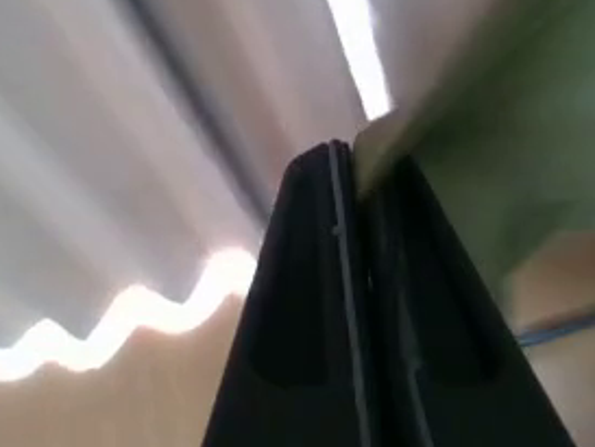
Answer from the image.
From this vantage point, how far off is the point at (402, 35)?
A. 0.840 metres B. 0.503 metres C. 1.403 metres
A
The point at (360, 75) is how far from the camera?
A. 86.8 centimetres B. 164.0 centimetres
A
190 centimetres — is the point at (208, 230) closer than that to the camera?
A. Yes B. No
A
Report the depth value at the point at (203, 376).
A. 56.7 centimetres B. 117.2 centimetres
B
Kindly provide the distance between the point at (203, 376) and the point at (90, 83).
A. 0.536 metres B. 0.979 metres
A
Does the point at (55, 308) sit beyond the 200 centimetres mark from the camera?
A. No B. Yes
A
